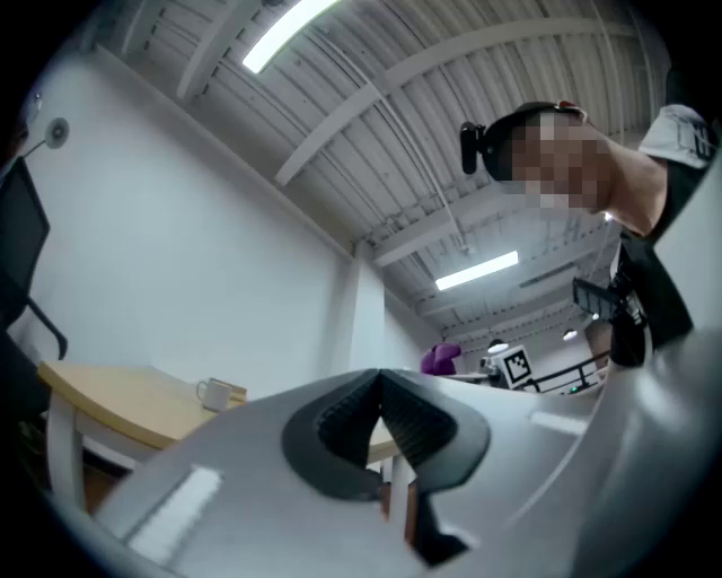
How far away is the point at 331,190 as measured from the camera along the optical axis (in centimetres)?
184.7

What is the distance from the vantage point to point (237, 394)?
0.733 m

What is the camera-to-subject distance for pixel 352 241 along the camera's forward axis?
235.5 centimetres

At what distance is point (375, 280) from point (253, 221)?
151.9cm

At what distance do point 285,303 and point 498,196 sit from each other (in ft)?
7.774

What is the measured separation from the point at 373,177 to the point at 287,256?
1268 mm

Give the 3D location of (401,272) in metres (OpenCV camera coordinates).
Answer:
(0.534, -0.247, 2.897)

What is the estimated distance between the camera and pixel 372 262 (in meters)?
2.311

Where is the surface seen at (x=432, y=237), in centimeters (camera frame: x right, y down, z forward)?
(75.3, -59.6, 194.6)

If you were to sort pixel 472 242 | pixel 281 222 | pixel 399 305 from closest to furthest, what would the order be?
1. pixel 281 222
2. pixel 472 242
3. pixel 399 305

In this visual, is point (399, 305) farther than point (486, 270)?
Yes

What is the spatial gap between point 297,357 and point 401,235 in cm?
184.5

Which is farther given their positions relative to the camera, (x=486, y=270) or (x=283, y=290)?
(x=486, y=270)

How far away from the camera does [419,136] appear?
131.2 cm

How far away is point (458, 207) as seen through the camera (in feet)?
5.754

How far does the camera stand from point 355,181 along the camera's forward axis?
1.755m

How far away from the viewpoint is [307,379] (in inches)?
49.26

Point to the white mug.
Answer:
(212, 393)
